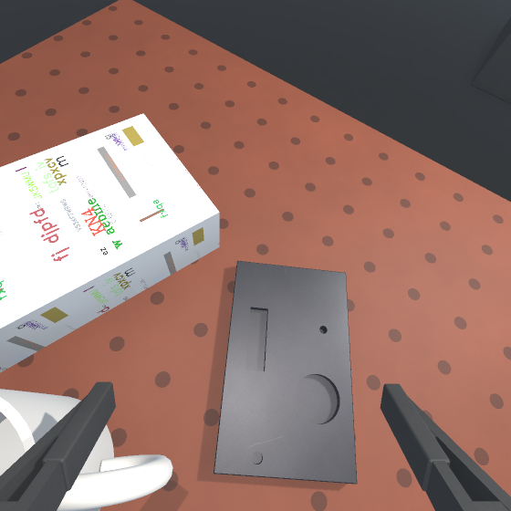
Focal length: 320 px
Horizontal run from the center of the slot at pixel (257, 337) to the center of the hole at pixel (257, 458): 6.0 centimetres
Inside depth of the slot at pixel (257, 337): 0.5 centimetres
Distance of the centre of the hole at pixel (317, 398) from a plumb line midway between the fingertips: 4.4 centimetres
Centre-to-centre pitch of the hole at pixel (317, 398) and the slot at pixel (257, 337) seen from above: 4.7 centimetres
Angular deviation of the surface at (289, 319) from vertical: 90 degrees
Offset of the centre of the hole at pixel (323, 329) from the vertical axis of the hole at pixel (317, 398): 3.9 centimetres
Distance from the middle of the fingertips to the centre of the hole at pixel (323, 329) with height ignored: 6.5 centimetres
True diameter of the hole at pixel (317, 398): 2.6 centimetres
